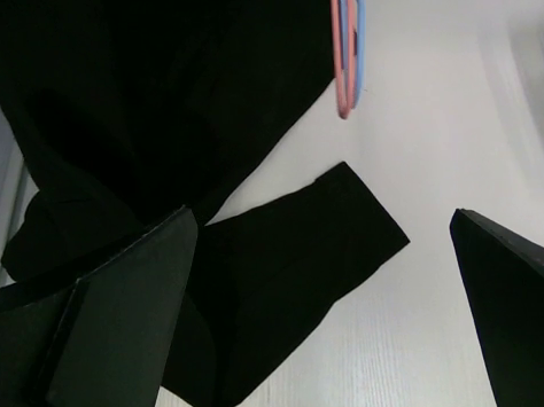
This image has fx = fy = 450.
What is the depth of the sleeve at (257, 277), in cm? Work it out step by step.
Real size ≈ 15.6 cm
Edges: (208, 226), (310, 332)
Apparent size = √((310 − 208)² + (332 − 226)²) = 147 px
Distance from the camera = focal length × real size / apparent size = 450 × 15.6 / 147 = 47.8 cm
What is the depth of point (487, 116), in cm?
59.5
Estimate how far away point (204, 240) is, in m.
0.479
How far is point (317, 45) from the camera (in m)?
0.594
